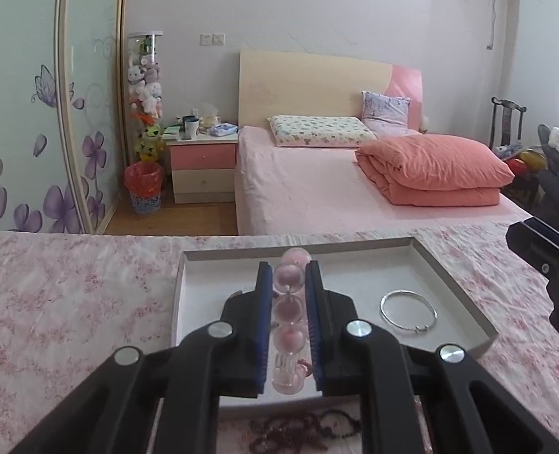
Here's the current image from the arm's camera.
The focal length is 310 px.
Q: Can you tell how far the grey tray near x=454, y=285 is from the camera, in m? Leave out the unit.
A: 0.34
Q: What is the depth value of the orange quilt near x=429, y=170, in m? Leave out the unit.
A: 1.17
Q: What's the z-distance of the surface at x=83, y=201 from the camera, in m? Leave out the unit.
A: 1.40
Q: How far is the grey tray near x=454, y=285 from the orange quilt near x=429, y=170, in m? Leave out the unit.
A: 0.98
Q: Which is nearer to us in this shot, the surface at x=361, y=284 or the surface at x=509, y=131?
A: surface at x=361, y=284
